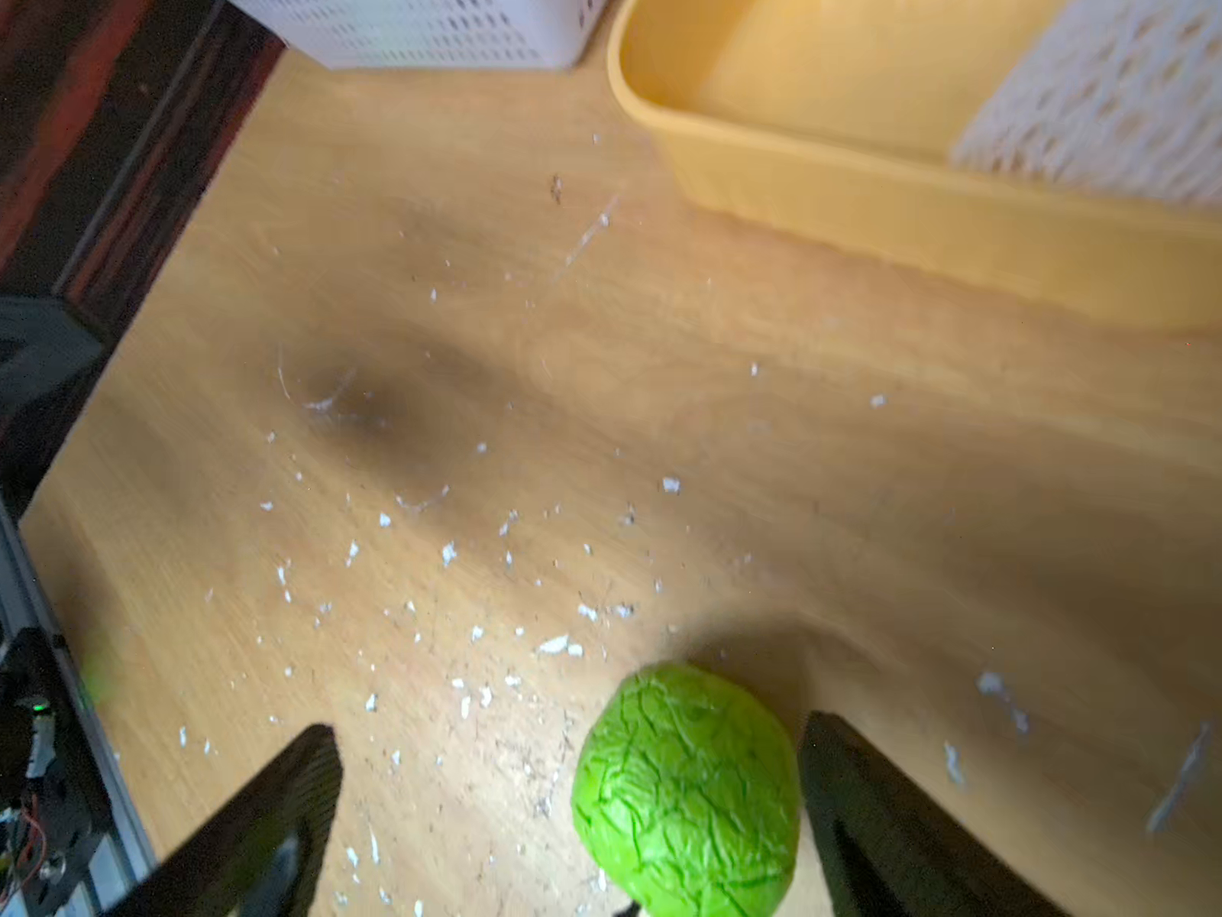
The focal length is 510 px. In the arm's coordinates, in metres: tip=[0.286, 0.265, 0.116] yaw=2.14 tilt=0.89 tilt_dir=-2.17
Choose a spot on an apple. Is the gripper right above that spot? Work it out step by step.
Apple: pixel (687, 792)
Spot straight below the gripper: (656, 710)
Offset right in the picture ≈ 0.009 m
Offset up in the picture ≈ -0.017 m
Picture right, in the arm's axes = (cos(yaw), sin(yaw)) = (cos(2.14), sin(2.14)) = (-0.539, 0.842)
Picture up, in the arm's axes = (-sin(yaw), cos(yaw)) = (-0.842, -0.539)
Move = offset right * picture right + offset up * picture up = 0.009 * (-0.539, 0.842) + (-0.017) * (-0.842, -0.539) = (0.009, 0.017) m
New position = tip + move = (0.286, 0.265) + (0.009, 0.017) = (0.295, 0.282) m
Length of the move = sqrt(0.009^2 + 0.017^2) = 0.019 m
Lined up (within 0.02 m)? 0.019 < 0.02, so yes
